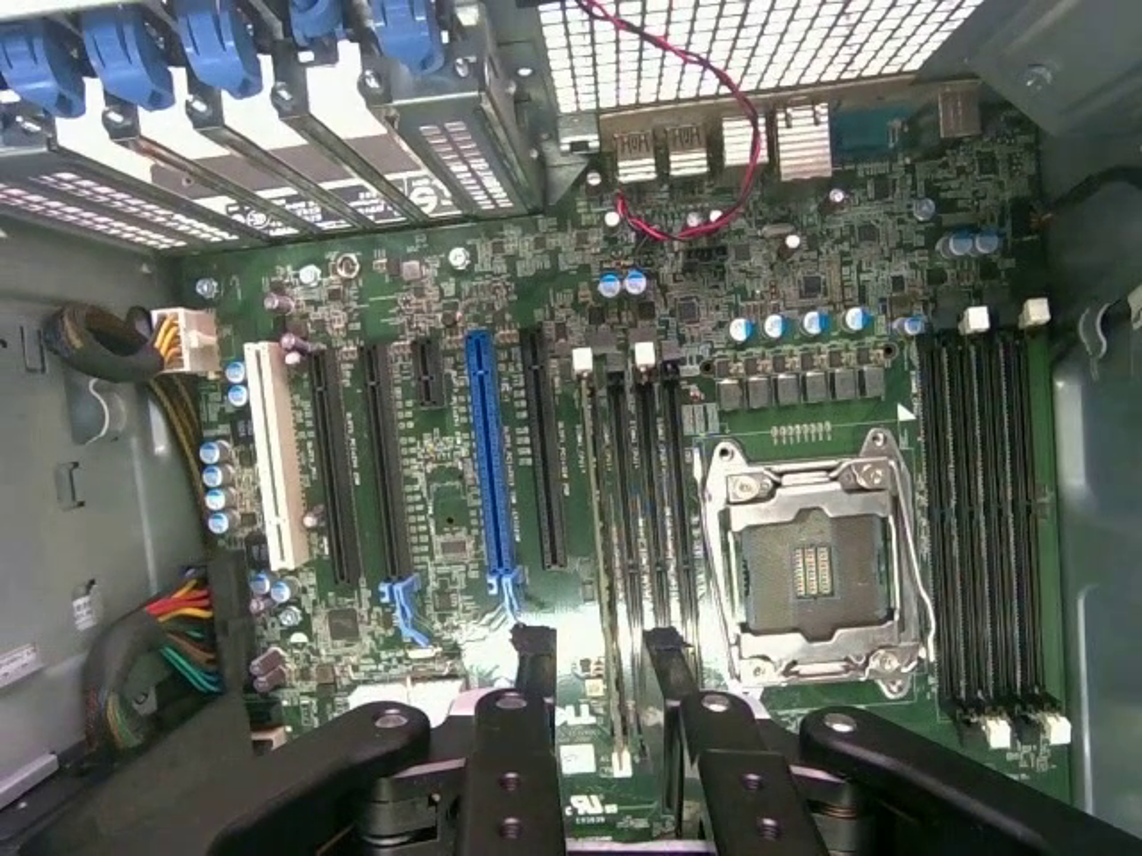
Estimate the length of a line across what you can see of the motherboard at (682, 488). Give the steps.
Actual size ≈ 31.9 cm
Opposite edges: (216, 534), (1051, 452)
Apparent size = sqrt((1051 - 216)^2 + (534 - 452)^2) = 839 px
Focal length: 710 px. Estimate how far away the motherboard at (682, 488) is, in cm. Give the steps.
Distance = focal length * actual size / apparent size = 710 * 31.9 / 839 = 27.0 cm
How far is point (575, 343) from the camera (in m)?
0.27
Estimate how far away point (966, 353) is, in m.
0.25
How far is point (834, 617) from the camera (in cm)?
26.2
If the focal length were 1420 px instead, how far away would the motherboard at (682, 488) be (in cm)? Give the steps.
Distance = focal length * actual size / apparent size = 1420 * 31.9 / 839 = 54.0 cm
